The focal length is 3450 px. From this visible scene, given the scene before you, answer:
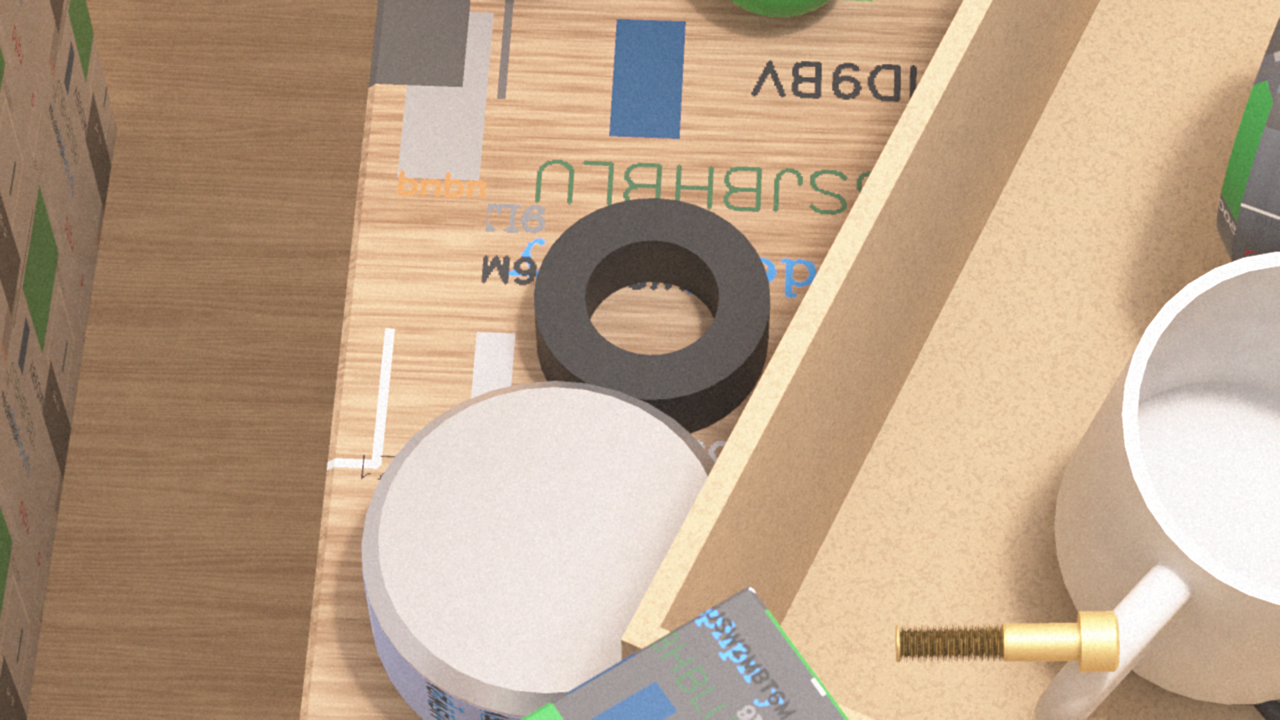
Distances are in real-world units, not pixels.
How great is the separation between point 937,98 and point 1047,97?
0.14 m

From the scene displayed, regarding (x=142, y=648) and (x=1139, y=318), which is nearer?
(x=1139, y=318)

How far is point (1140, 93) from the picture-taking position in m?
0.87

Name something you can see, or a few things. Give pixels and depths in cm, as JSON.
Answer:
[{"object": "bolt", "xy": [1022, 642], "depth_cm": 70.3}]

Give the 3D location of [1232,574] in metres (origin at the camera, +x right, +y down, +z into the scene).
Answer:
(0.121, 0.044, 0.708)

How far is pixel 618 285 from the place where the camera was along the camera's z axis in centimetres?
84.3

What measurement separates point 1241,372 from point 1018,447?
0.06 m

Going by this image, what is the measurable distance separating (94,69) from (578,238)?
1.06 metres

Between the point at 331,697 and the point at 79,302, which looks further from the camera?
the point at 79,302

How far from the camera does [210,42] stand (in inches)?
76.86

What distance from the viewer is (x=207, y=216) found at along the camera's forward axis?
1.89 meters

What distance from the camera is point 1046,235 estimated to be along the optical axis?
84.9cm

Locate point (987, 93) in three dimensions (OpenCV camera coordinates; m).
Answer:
(0.079, -0.060, 0.780)

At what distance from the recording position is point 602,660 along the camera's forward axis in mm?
756

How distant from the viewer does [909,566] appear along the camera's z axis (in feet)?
2.63

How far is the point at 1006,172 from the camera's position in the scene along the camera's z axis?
85.0 cm

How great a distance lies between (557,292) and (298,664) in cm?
95.9

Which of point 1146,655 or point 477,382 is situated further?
point 477,382
